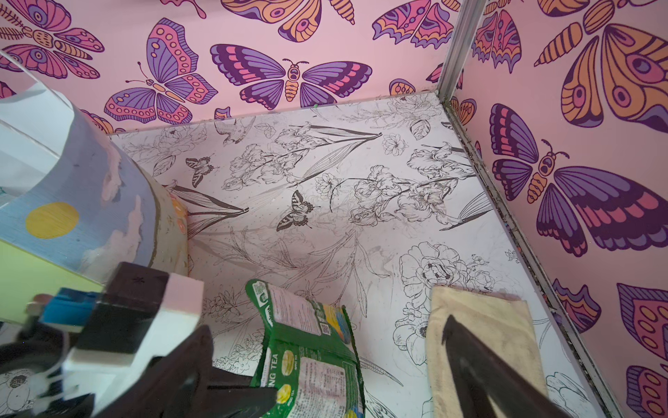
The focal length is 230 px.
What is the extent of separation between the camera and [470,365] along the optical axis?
8.0 centimetres

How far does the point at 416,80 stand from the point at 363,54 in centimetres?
16.0

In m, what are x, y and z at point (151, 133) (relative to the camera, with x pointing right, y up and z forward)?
(-0.467, 0.174, 0.620)

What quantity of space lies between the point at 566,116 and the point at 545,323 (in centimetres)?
27.5

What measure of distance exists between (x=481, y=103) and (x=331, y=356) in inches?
22.05

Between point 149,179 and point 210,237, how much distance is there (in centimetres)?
14.3

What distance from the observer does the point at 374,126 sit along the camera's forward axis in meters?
0.559

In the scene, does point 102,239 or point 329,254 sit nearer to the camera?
point 102,239

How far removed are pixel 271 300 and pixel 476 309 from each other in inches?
11.26

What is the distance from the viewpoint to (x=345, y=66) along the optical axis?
1.904 feet

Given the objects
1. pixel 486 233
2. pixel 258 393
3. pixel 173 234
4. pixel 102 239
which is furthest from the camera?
pixel 486 233

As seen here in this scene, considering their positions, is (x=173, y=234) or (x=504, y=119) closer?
(x=173, y=234)

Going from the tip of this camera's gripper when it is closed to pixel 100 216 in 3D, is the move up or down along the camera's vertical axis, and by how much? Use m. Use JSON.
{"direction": "up", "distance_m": 0.040}

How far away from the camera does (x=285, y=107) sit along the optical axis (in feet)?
2.130

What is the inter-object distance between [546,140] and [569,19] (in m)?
0.150

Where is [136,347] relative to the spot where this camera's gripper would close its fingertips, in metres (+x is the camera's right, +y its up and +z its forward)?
(-0.096, -0.016, 0.022)

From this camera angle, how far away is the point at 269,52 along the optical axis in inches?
21.38

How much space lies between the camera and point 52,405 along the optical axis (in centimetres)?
13.4

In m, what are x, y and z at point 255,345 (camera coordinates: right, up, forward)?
(-0.106, -0.192, 0.345)

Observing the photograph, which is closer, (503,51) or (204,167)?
(503,51)

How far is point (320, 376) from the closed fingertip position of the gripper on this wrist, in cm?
15.4

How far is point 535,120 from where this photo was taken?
385 mm

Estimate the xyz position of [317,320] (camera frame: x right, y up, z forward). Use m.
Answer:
(-0.011, -0.117, 0.255)

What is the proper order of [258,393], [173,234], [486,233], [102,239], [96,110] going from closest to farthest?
[258,393] < [102,239] < [173,234] < [486,233] < [96,110]

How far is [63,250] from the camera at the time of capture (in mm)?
203

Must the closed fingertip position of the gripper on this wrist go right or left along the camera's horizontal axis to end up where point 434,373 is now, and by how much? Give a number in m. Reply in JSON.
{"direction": "right", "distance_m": 0.137}

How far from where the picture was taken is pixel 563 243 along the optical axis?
362 millimetres
